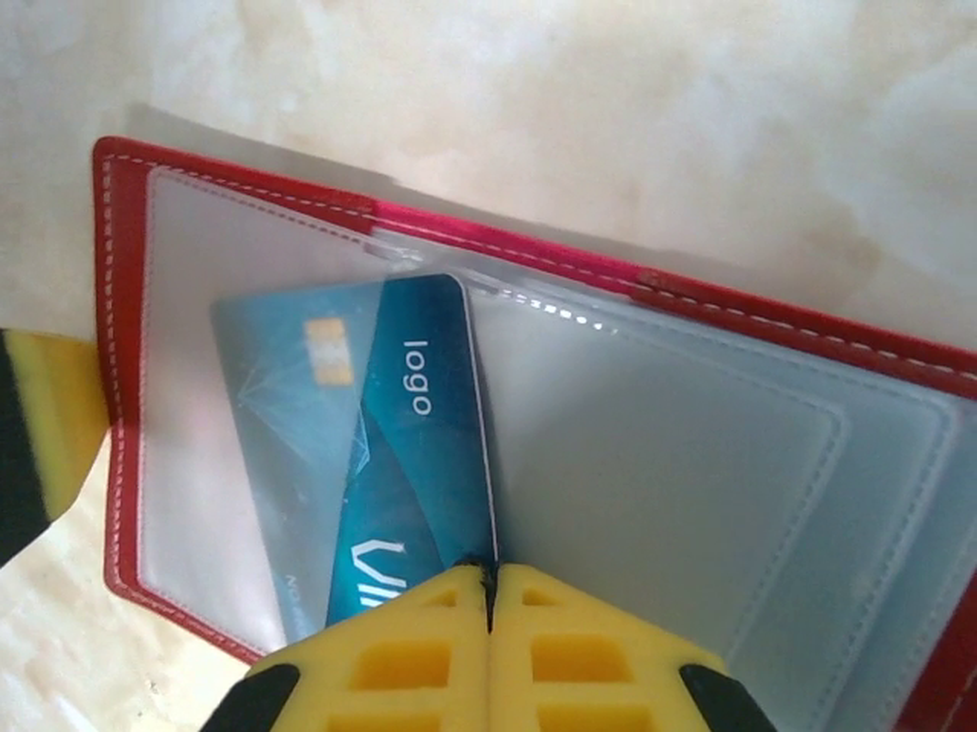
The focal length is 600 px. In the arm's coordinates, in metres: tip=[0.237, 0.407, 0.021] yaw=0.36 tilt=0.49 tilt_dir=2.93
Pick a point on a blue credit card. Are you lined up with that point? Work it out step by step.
Blue credit card: at (408, 459)
Spot straight below the gripper: (516, 569)
Offset right in the image ≈ -0.017 m
Offset up in the image ≈ 0.019 m
Image right, in the arm's axes = (cos(yaw), sin(yaw)) = (cos(0.36), sin(0.36)) = (0.936, 0.352)
Image up, in the arm's axes = (-sin(yaw), cos(yaw)) = (-0.352, 0.936)
Move = offset right * image right + offset up * image up = -0.017 * (0.936, 0.352) + 0.019 * (-0.352, 0.936) = (-0.023, 0.012) m
Target = tip + move = (0.237, 0.407) + (-0.023, 0.012) = (0.214, 0.419) m
Distance to move = sqrt((-0.023)^2 + 0.012^2) = 0.026 m
Lined up (within 0.02 m)? 0.026 >= 0.02, so no
